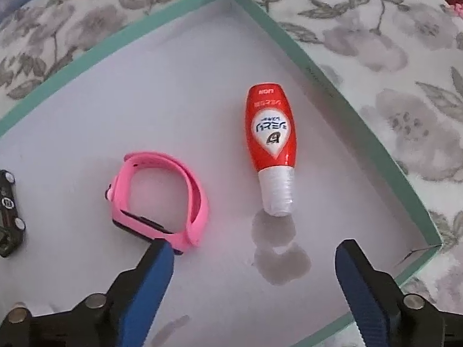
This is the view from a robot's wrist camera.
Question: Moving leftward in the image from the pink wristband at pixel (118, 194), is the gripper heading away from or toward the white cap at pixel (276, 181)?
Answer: Away from.

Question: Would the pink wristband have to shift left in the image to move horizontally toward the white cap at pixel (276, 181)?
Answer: No.

